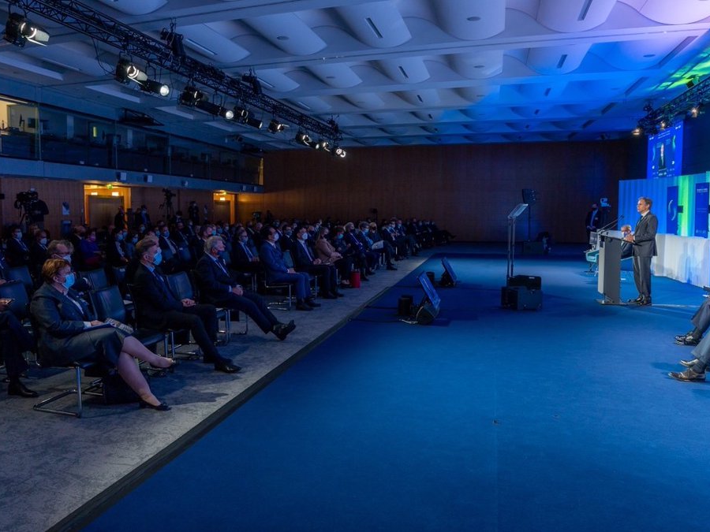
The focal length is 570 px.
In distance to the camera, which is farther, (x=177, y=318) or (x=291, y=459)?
(x=177, y=318)

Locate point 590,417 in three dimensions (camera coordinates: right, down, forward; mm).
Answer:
(1691, 1093, 4249)

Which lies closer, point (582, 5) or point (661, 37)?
point (582, 5)

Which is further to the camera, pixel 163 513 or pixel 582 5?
pixel 582 5

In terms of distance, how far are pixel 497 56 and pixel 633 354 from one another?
6421 mm

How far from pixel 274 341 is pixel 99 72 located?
25.5ft

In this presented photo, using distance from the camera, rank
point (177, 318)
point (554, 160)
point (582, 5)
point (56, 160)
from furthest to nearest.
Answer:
point (554, 160)
point (56, 160)
point (582, 5)
point (177, 318)

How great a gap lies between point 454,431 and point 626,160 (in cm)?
2146

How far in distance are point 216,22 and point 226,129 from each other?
11077 millimetres

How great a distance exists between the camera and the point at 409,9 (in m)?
8.59

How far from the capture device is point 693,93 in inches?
472

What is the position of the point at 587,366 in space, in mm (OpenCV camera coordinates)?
(2217, 961, 5646)

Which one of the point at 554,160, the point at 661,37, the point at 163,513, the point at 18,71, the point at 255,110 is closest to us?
the point at 163,513

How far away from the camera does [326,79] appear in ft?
38.7

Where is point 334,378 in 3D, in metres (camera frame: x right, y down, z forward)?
(-0.19, 1.01, 5.09)

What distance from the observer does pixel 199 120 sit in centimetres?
1697

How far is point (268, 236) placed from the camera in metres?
8.34

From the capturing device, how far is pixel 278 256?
27.2ft

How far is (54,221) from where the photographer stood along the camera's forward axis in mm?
14511

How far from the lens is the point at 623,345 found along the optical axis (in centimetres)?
650

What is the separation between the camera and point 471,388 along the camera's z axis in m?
4.87

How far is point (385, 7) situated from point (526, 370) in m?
5.29

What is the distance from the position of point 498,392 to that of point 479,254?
14063mm
